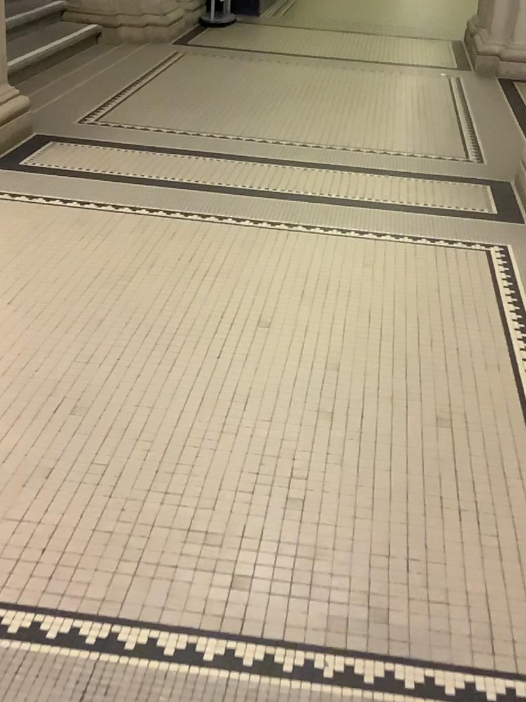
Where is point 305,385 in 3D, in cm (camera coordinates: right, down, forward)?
(13, 11, 303)

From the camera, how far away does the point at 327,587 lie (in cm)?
221

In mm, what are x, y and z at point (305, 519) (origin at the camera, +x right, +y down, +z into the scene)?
(104, 408, 2433)

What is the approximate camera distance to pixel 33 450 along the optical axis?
8.62 ft

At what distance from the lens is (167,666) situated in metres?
1.98

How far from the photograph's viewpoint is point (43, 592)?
2.15 meters

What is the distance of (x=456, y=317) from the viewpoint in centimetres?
352

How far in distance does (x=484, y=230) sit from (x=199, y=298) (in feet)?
5.07

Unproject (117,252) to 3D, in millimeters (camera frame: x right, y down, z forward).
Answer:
(-583, -393, 3884)

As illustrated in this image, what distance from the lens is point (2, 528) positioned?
2330 mm

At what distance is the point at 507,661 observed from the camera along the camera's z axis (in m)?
2.04

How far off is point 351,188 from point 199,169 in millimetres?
781

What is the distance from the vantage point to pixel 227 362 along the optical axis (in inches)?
123

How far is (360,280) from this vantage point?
12.4 ft

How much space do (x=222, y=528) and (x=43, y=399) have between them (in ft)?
2.53
